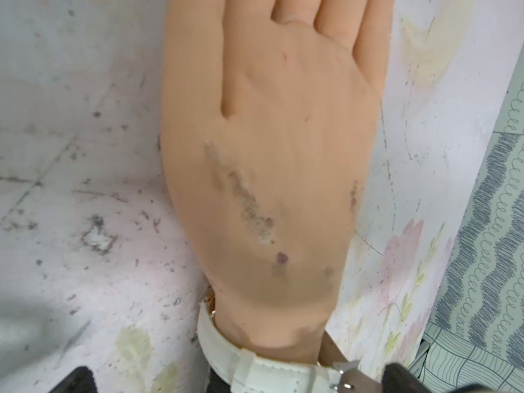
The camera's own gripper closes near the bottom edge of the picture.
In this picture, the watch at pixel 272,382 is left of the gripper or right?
right
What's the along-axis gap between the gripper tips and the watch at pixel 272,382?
1.5 cm
